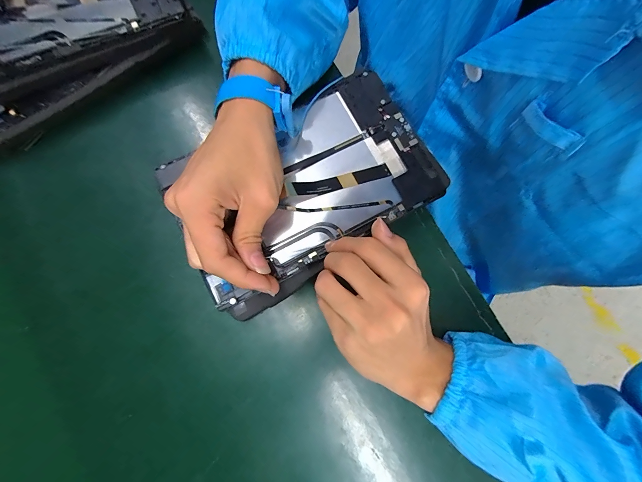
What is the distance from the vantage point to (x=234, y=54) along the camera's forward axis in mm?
240

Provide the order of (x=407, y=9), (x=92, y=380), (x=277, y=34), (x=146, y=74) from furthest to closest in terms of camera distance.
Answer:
(x=92, y=380)
(x=146, y=74)
(x=407, y=9)
(x=277, y=34)

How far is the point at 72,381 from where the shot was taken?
15.04 inches

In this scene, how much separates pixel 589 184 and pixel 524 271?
0.137 metres

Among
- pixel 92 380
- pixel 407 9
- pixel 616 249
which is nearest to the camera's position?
pixel 616 249

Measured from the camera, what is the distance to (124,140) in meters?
0.314

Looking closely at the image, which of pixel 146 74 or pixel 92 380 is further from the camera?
pixel 92 380

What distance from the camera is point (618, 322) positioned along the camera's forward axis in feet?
3.354

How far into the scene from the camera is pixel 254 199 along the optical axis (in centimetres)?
22.0

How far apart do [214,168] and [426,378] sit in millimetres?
227

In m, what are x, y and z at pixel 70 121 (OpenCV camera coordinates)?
(-0.250, -0.119, 0.290)

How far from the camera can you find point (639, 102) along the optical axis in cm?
14.7

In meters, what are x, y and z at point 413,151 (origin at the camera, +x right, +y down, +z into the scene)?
(0.091, -0.088, 0.286)

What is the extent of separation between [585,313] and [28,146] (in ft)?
4.717

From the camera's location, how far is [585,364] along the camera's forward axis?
3.246 feet

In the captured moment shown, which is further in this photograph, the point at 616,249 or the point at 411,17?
the point at 411,17

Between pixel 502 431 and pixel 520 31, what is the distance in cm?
25.7

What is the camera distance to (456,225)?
0.394m

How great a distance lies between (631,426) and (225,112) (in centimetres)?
37.2

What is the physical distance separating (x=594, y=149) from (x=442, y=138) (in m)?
0.141

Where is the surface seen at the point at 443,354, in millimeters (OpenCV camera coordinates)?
(101, 94, 240)

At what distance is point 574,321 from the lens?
3.271ft
